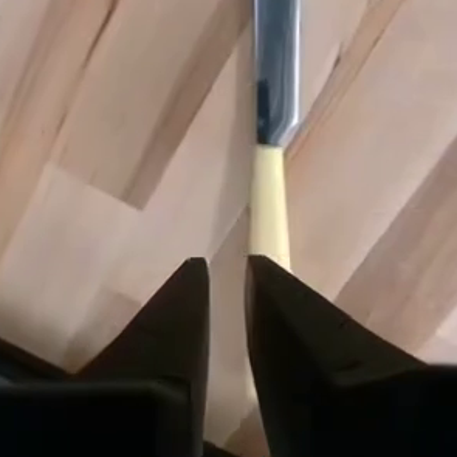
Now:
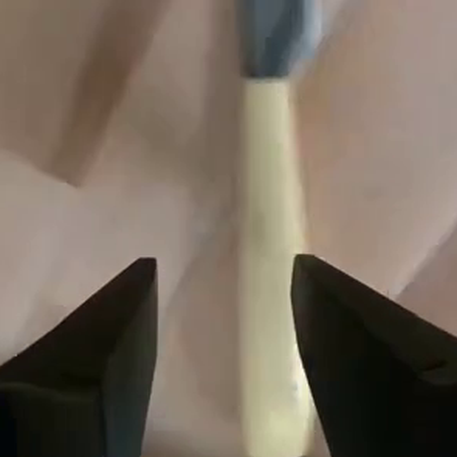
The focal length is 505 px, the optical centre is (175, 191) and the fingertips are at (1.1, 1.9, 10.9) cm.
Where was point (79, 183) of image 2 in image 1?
[143, 207]
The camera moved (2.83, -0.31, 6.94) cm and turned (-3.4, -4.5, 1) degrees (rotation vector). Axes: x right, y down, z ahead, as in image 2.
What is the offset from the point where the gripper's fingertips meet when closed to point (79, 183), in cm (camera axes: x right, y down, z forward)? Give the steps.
Match in image 1: (143, 207)
Lens distortion: small
With the camera's turn undone = (143, 207) rotated by (3.4, 4.5, -1) degrees = (183, 177)
Parallax in x = 183 - 79 = 104 px
Pixels from centre = 183 - 175 = 8 px
Depth = (focal length · move right - pixels from centre · move ahead) / parallax = (505 · 2.83 - 8 · 6.94) / 104 = (1429.15 - 55.52) / 104 = 1373.63 / 104 = 13.2 cm
Right of the camera = (x - centre x) · depth / focal length = (79 - 175) · 13.2 / 505 = -2.5 cm
Down from the camera = (y - centre y) · depth / focal length = (183 - 191) · 13.2 / 505 = -0.2 cm
Offset = (right, down, depth) - fingertips = (-2.5, -0.2, 13.2) - (1.1, 1.9, 10.9) = (-3.6, -2.1, 2.3) cm
Is that point where the fingertips would close? no
